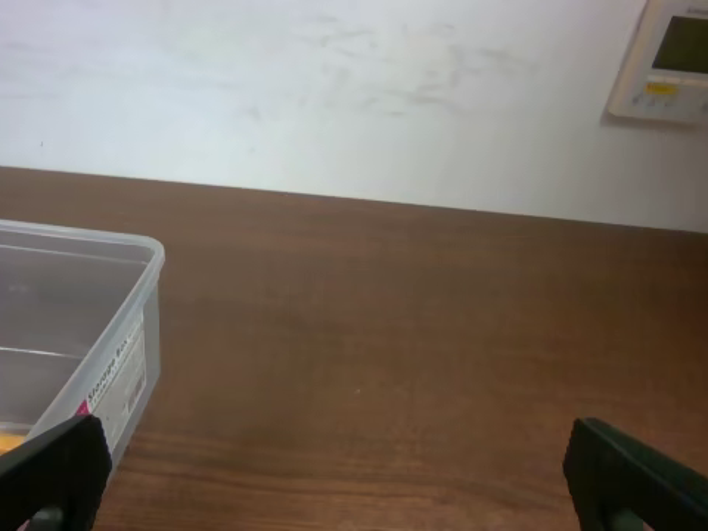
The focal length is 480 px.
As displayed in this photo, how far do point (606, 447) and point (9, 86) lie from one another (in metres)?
0.691

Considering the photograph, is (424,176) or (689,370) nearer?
(689,370)

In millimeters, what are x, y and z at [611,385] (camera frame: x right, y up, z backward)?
(200, -94, -380)

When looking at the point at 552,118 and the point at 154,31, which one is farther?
the point at 552,118

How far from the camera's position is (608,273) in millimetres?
540

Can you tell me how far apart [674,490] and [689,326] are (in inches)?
19.17

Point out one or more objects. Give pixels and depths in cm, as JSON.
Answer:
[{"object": "small panel", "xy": [705, 59], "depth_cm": 56.6}]

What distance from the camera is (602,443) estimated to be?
85 millimetres

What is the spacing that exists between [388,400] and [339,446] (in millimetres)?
54

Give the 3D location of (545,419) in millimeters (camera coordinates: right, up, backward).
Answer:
(133, -108, -340)

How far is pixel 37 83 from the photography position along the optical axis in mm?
544

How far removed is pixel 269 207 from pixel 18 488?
52.8 centimetres

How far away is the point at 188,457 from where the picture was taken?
10.88 inches

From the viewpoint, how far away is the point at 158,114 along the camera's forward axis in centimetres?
57.0

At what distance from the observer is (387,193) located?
2.082 feet

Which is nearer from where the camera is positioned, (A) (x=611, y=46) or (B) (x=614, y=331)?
(B) (x=614, y=331)

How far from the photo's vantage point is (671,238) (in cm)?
65.0

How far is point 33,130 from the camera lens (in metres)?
0.572
